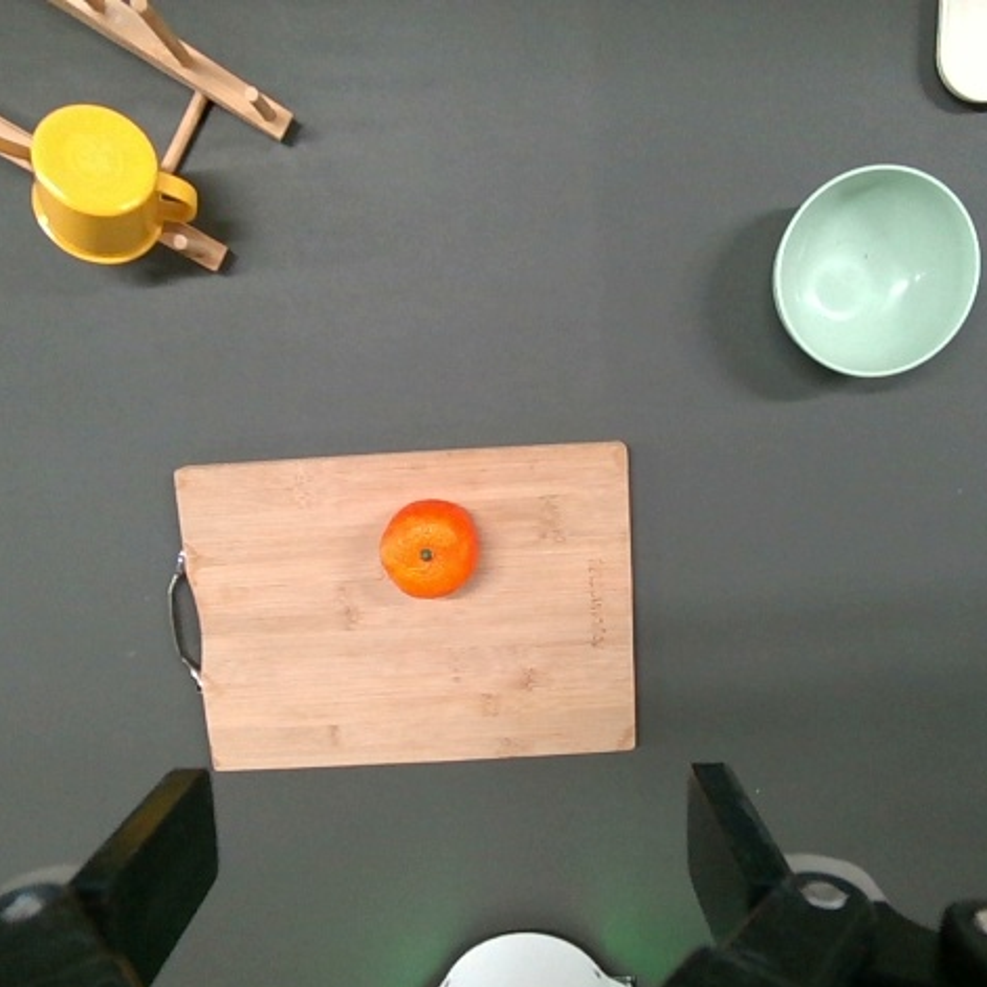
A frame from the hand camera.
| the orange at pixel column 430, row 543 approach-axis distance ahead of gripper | 38.1 cm |
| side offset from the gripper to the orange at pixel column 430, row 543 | left 4.0 cm |
